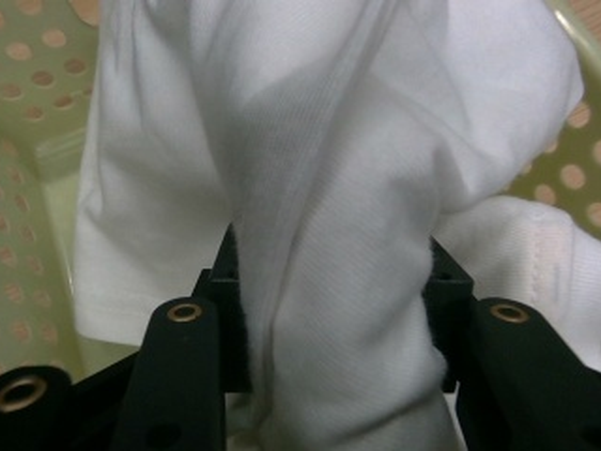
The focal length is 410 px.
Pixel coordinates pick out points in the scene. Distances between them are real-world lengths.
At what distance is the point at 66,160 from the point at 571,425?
216 millimetres

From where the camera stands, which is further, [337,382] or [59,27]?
[59,27]

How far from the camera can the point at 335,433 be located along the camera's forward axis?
65 mm

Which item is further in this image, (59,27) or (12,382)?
(59,27)

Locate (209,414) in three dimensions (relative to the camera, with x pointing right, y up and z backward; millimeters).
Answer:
(-11, -23, -50)

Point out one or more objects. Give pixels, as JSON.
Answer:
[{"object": "cloth", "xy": [335, 188]}]

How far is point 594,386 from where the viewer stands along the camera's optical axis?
5.6cm

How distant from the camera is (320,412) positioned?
6.5 centimetres

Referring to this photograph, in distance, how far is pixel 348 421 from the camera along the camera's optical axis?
6.4 centimetres

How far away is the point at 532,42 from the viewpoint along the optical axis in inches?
3.48

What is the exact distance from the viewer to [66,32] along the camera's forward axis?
0.16 m

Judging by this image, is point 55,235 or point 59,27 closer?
point 59,27

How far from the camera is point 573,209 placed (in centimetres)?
14.6

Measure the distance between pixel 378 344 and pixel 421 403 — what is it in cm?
1.4

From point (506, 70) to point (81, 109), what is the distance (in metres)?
0.19

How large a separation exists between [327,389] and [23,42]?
177 millimetres

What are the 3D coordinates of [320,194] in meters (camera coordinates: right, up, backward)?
(0.003, 0.005, -0.062)

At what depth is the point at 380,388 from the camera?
0.208ft
